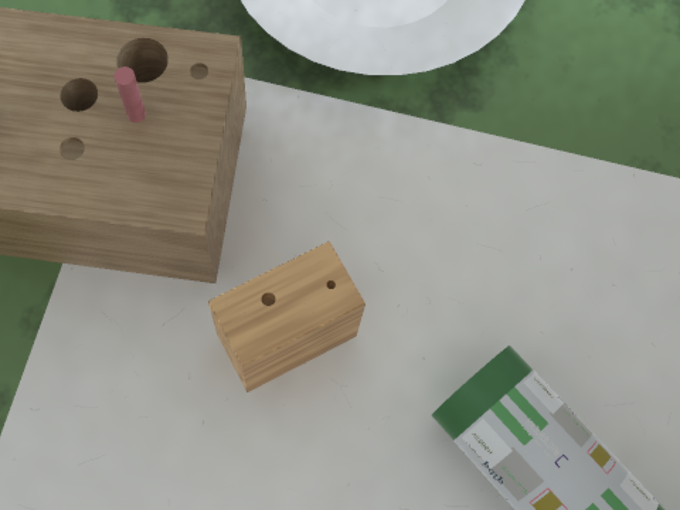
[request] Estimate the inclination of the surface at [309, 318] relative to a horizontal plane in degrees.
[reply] 0
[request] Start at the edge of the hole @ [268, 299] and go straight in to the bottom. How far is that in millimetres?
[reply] 9
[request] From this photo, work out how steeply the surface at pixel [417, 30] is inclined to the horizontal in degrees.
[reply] 24
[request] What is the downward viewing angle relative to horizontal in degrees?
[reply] 70
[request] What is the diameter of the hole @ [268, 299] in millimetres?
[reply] 6
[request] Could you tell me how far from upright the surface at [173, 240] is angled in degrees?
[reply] 0
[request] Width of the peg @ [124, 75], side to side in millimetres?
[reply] 9
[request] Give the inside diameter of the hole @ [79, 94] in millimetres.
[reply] 17
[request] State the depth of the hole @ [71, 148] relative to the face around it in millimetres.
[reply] 4
